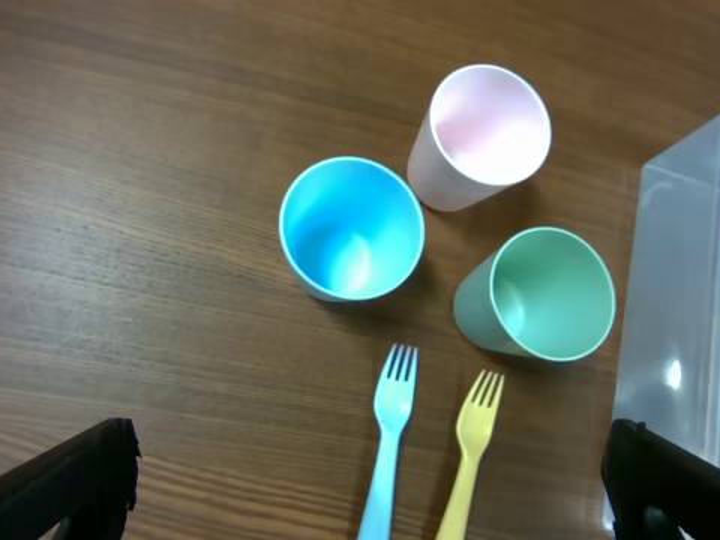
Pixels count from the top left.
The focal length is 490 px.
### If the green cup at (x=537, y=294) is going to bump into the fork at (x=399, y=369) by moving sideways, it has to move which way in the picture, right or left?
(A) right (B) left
(B) left

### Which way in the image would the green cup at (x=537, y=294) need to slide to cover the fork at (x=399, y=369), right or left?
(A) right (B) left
(B) left

